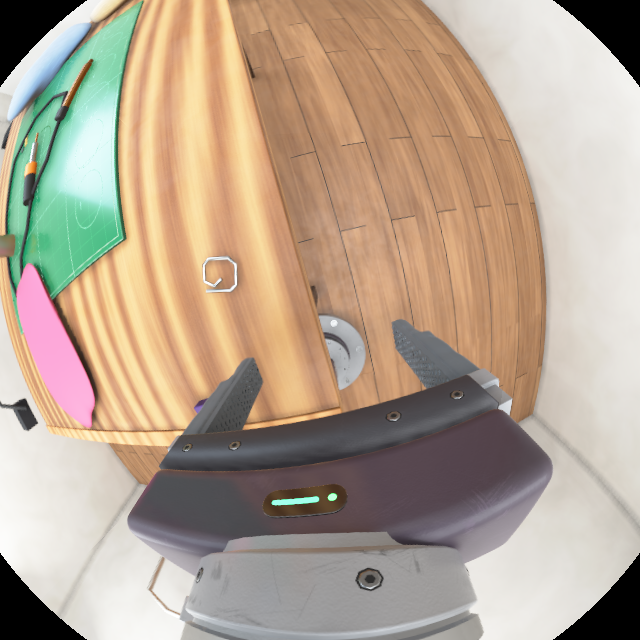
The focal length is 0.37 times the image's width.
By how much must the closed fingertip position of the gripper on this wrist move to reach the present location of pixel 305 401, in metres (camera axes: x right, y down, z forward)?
(-0.020, 0.066, 0.075)

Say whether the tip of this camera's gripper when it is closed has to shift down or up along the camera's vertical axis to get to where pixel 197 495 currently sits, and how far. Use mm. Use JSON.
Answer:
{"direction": "down", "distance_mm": 20}

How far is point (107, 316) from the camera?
237 millimetres

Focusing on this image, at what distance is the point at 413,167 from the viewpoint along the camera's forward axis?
0.83 m

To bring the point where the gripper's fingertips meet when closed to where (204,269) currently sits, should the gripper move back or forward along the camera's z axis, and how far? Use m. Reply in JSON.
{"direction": "forward", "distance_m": 0.035}

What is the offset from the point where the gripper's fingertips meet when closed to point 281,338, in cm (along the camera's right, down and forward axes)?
(-4.3, -0.8, 5.6)

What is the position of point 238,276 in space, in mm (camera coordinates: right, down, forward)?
(-81, -43, 225)

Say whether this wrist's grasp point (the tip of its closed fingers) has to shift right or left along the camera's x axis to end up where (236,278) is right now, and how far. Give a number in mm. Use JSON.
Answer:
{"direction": "left", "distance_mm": 85}

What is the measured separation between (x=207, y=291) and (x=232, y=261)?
0.04 m

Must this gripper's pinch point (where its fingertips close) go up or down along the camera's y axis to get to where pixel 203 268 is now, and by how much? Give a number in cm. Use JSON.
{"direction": "up", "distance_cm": 7.9}

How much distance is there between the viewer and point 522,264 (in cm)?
91.3

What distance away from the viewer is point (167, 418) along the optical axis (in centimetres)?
27.3

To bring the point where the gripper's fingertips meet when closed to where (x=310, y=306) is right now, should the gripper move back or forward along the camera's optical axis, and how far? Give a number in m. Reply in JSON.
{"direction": "forward", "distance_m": 0.048}

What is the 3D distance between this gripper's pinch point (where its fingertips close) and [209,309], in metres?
0.14

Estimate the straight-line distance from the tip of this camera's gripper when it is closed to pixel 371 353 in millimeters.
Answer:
889

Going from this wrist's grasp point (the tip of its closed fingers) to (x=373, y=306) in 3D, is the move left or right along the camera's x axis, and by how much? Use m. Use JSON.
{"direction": "right", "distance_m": 0.221}

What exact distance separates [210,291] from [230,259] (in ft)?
0.13

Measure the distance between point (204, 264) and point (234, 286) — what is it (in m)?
0.04

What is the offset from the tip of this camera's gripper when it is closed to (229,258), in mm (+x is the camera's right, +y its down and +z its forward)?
(-92, -87, 33)

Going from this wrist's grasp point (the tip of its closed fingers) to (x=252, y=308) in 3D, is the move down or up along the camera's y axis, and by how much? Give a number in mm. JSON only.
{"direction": "up", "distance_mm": 38}
